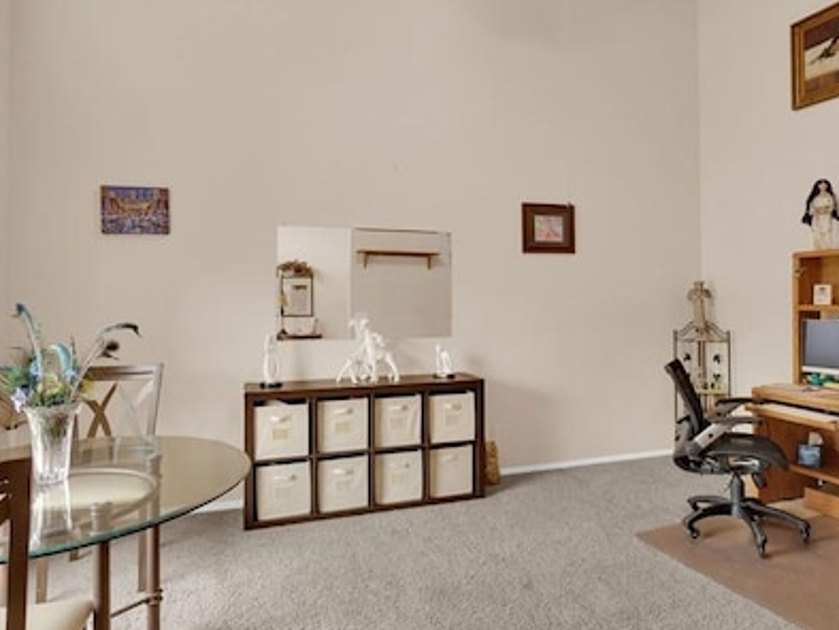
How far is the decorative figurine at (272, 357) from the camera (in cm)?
363.5
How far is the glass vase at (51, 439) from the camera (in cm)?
182.1
